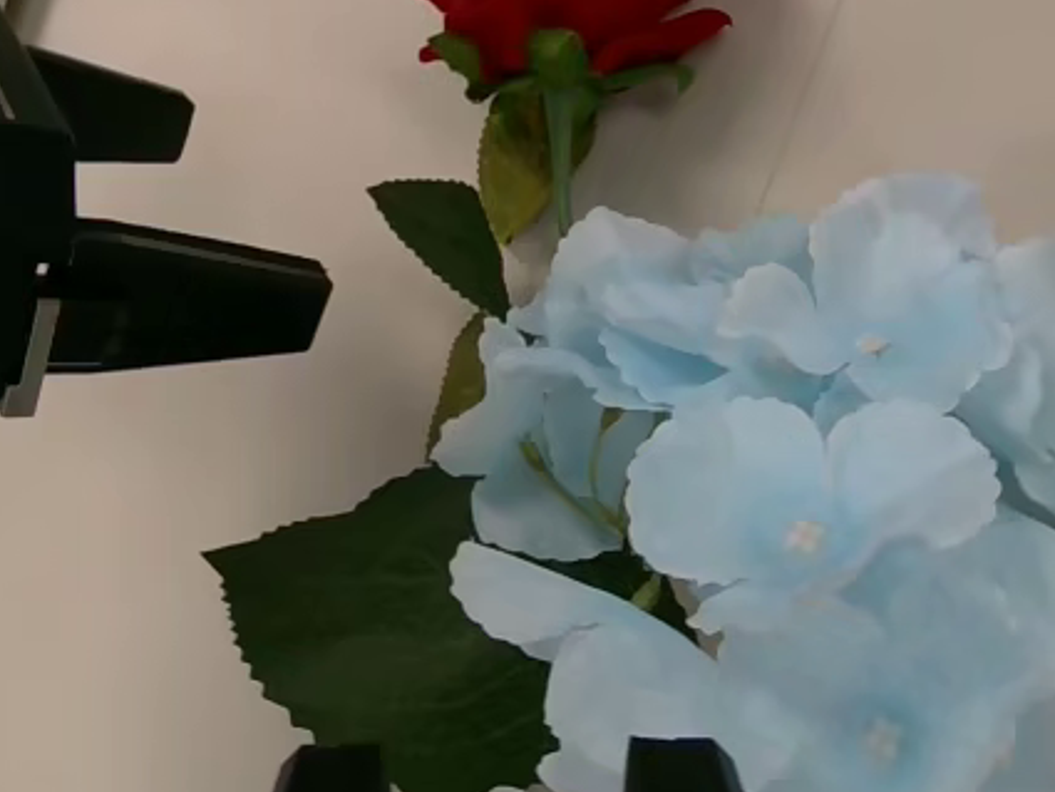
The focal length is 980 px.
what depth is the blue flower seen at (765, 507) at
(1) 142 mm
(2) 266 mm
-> 1
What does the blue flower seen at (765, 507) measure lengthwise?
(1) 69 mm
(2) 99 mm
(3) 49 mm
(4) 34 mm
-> 3
